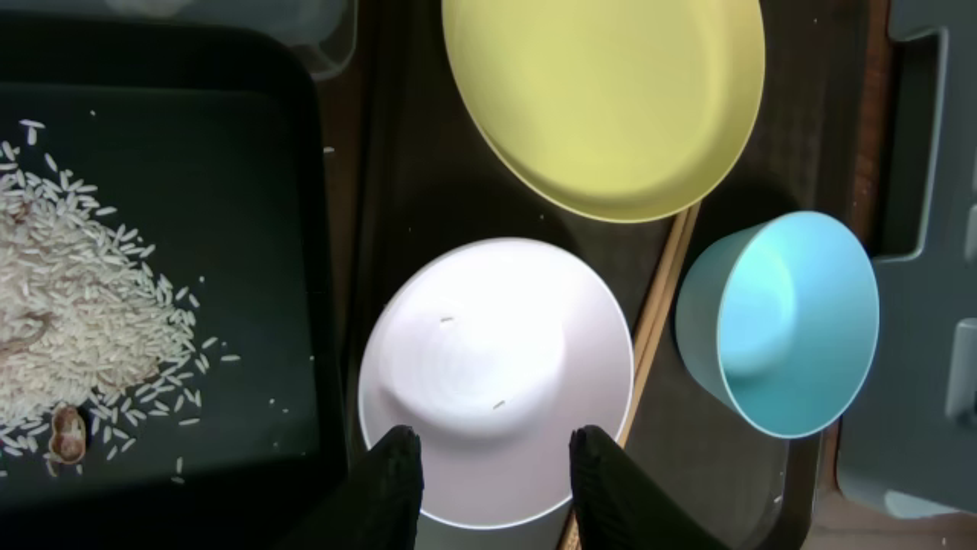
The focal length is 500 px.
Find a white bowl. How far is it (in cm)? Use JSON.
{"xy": [496, 368], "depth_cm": 24.7}
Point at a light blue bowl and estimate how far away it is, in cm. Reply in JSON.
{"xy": [779, 298], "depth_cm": 30.5}
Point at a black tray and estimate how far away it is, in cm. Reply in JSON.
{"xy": [738, 475], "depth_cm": 30.8}
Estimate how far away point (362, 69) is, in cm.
21.9
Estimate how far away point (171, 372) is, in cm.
19.9
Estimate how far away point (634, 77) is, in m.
0.267
